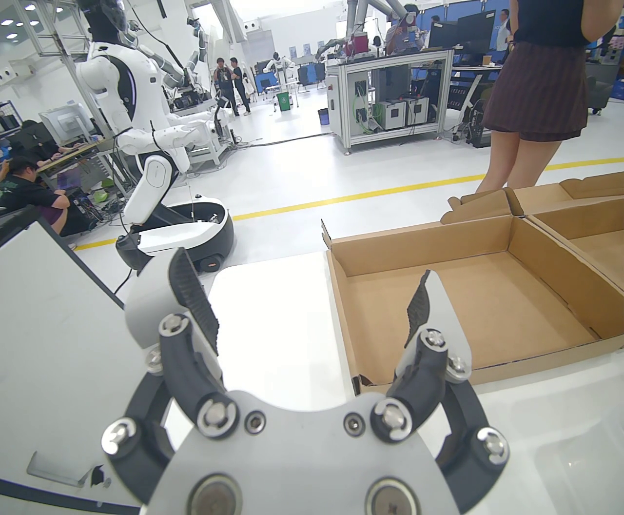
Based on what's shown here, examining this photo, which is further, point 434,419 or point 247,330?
point 247,330

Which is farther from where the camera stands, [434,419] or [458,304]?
[458,304]

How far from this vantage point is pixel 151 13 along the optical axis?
3.71 metres

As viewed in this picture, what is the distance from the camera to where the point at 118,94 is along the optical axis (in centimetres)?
96.8

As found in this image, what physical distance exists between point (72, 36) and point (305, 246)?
4409 mm

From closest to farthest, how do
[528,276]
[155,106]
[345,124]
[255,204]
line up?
[528,276]
[155,106]
[255,204]
[345,124]

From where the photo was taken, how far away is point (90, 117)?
9.653 ft

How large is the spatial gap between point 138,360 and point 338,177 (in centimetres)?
228.4

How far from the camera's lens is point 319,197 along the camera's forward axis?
2153 millimetres

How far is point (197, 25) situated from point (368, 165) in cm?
319.7

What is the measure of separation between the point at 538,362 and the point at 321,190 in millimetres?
2168

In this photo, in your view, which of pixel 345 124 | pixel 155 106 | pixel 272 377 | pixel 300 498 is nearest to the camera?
pixel 300 498

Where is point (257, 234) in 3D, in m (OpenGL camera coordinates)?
(-0.376, 0.209, -1.883)

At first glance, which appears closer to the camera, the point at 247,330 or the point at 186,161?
the point at 247,330

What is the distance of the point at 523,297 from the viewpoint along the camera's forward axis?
12.51 inches

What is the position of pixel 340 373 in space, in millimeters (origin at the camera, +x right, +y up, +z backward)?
(48, -151, -310)

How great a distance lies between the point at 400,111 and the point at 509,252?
2901mm

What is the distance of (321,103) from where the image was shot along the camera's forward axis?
194.24 inches

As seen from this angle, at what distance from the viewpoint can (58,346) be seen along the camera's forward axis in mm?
383

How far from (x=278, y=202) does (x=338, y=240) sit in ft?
6.26

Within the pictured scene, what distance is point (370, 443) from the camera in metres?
0.05

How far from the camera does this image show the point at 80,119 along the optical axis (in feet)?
9.21

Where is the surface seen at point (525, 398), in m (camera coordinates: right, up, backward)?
(0.241, -0.149, -0.233)
